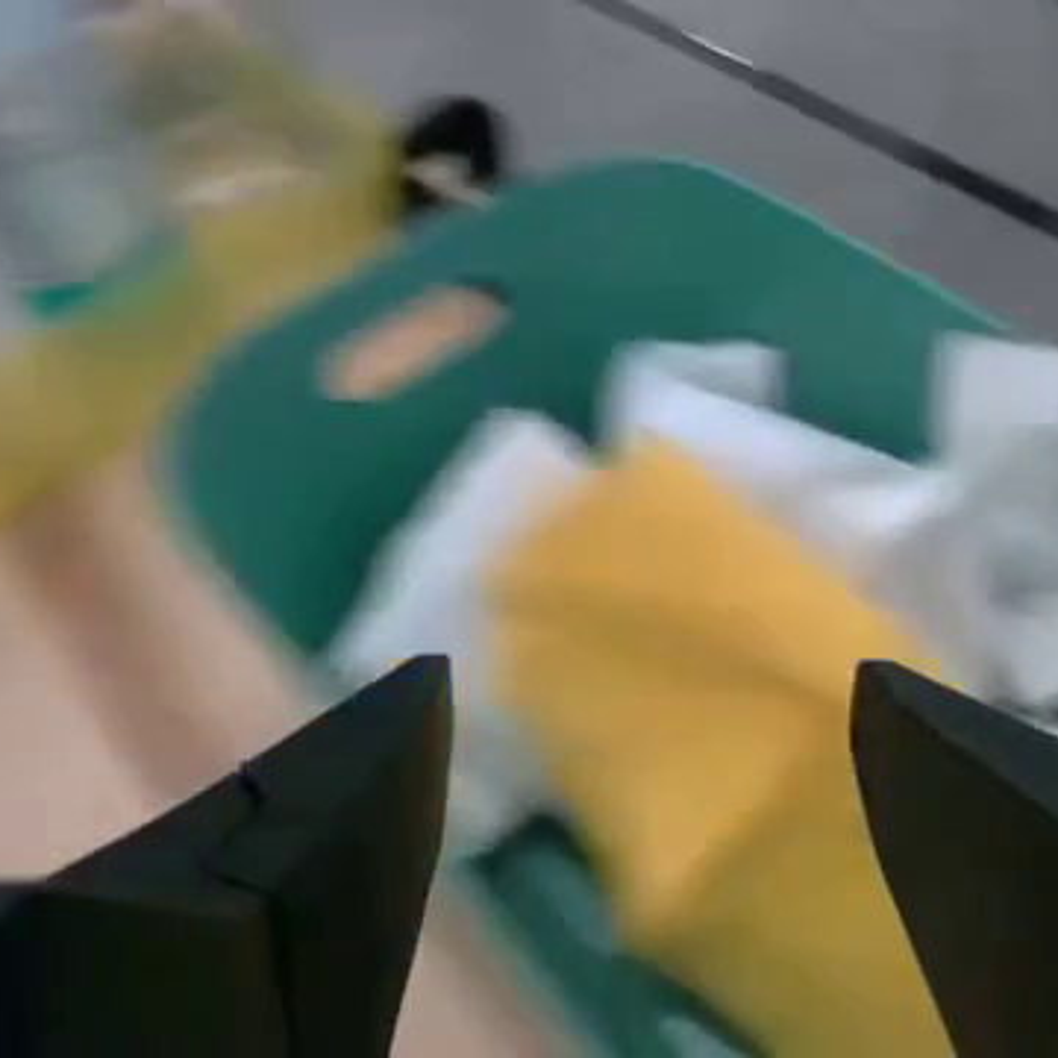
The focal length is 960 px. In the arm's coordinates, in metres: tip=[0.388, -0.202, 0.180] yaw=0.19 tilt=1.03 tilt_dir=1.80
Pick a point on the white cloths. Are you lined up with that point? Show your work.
White cloths: at (1033, 501)
Spot straight below the gripper: (654, 1034)
Gap right in the picture ~ 0.096 m
Gap up in the picture ~ 0.097 m
Picture right, in the arm's axes = (cos(yaw), sin(yaw)) = (cos(0.19), sin(0.19)) = (0.982, 0.189)
Picture up, in the arm's axes = (-sin(yaw), cos(yaw)) = (-0.189, 0.982)
Move = gap right * picture right + gap up * picture up = 0.096 * (0.982, 0.189) + 0.097 * (-0.189, 0.982) = (0.076, 0.113) m
Goal = tip + move = (0.388, -0.202) + (0.076, 0.113) = (0.464, -0.089) m
Distance to move = sqrt(0.076**2 + 0.113**2) = 0.136 m
Lined up (within 0.02 m)? 0.136 >= 0.02, so no
